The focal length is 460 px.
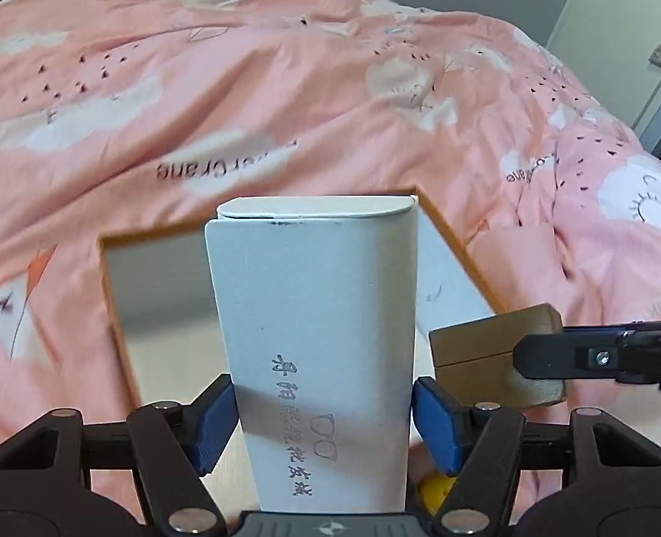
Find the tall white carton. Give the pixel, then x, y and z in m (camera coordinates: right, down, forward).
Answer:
[315, 345], at (-0.004, 0.020, 0.120)

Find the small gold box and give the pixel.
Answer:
[478,339]

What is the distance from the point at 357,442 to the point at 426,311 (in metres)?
0.354

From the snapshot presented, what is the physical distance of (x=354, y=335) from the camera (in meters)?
0.118

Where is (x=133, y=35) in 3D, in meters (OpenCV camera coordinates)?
(-0.338, -0.402, 0.677)

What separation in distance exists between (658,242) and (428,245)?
281 millimetres

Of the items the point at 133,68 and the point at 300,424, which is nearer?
the point at 300,424

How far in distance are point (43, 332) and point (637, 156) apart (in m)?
0.760

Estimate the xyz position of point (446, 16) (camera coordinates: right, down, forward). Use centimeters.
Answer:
(33.6, -73.0, 117.6)

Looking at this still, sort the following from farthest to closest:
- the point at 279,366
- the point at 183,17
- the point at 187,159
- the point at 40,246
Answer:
the point at 183,17, the point at 187,159, the point at 40,246, the point at 279,366

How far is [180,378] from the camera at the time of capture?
378mm

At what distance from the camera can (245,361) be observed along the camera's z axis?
12.6 cm

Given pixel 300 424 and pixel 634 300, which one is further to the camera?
pixel 634 300

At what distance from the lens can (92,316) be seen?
38.3 cm

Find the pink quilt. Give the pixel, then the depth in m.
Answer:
(266, 96), 0.566 m

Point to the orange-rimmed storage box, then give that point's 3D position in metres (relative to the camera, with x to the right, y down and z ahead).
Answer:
[154, 295], at (-0.155, 0.023, 0.389)

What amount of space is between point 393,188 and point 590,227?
10.40 inches

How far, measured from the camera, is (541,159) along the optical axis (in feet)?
2.564

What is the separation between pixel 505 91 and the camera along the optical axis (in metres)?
0.989

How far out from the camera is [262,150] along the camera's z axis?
549 millimetres

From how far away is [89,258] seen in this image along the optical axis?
0.414m
